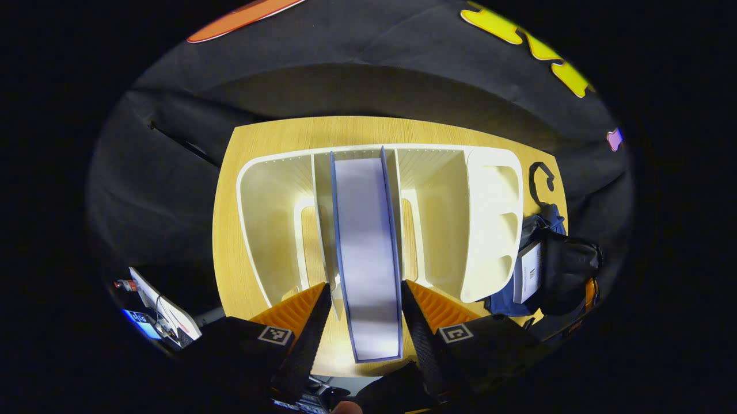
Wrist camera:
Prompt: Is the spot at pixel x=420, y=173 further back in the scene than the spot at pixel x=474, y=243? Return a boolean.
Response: True

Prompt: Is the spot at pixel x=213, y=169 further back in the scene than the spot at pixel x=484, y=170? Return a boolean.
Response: True

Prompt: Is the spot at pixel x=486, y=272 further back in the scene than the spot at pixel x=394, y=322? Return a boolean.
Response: True

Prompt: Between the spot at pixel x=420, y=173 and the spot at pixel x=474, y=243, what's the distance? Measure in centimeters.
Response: 11.4 centimetres.

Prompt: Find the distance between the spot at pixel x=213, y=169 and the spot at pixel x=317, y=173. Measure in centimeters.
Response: 65.2 centimetres.

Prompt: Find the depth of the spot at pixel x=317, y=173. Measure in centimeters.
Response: 15.1 centimetres.

